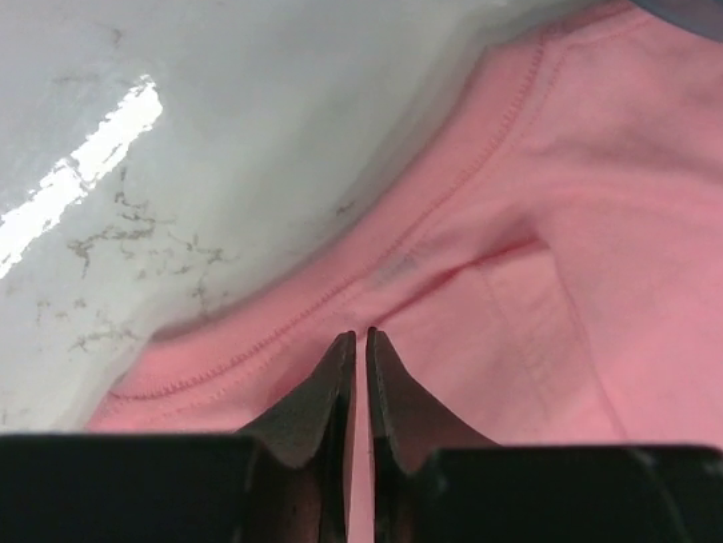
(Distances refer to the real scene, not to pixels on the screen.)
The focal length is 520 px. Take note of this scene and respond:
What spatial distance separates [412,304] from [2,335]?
0.411 ft

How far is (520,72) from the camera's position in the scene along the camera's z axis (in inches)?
6.44

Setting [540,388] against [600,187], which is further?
[540,388]

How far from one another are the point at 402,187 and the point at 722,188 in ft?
0.427

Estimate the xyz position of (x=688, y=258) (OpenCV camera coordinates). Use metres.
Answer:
(0.130, -0.005, 0.204)

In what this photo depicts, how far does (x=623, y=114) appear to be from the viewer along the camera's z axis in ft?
0.585

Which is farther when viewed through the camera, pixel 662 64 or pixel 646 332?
pixel 646 332

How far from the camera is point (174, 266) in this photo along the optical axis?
0.515ft

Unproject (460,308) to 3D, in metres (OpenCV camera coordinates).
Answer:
(0.035, 0.013, 0.182)

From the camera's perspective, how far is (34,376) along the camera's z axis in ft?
0.512

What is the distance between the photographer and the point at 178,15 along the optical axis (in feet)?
0.455

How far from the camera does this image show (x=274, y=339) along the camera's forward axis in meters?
0.169

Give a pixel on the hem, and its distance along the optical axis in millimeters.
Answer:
(332, 308), 171 millimeters

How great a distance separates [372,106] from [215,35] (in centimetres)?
4.8

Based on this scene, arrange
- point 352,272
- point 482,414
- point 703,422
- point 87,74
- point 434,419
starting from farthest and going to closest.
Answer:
point 703,422 > point 482,414 > point 352,272 > point 87,74 > point 434,419

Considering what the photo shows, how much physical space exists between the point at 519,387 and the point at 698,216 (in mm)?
96

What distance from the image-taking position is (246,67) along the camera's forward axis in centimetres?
14.6

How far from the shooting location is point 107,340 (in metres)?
0.158
